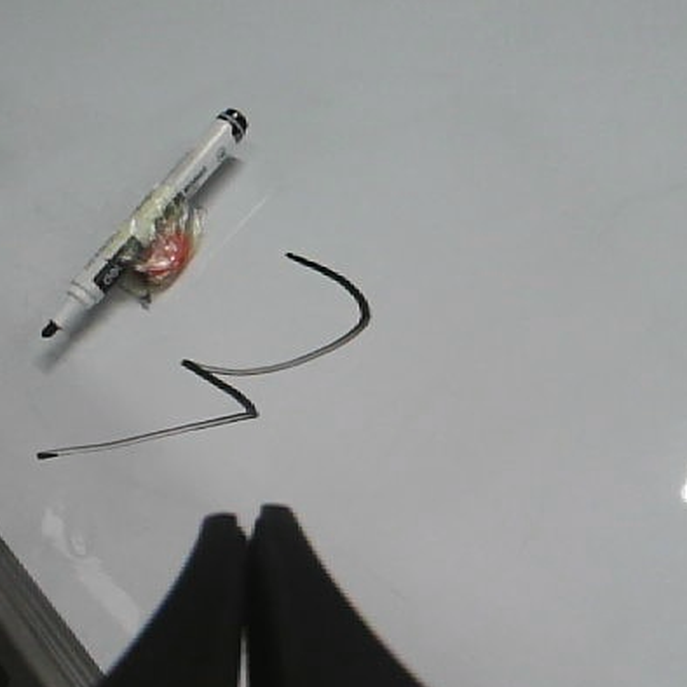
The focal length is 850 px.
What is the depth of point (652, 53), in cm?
37.8
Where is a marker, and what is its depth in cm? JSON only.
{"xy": [124, 246], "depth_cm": 37.8}
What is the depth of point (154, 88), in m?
0.474
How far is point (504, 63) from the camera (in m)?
0.403
